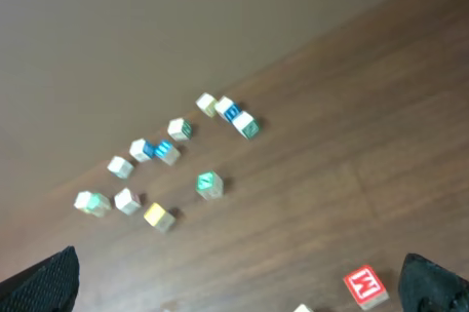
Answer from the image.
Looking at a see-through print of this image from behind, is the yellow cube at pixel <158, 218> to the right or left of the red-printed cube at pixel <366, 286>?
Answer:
right
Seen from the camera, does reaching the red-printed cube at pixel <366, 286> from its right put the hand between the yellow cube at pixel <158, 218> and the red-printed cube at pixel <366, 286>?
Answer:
no
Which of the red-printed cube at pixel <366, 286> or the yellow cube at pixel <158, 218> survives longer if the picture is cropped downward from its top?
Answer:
the red-printed cube
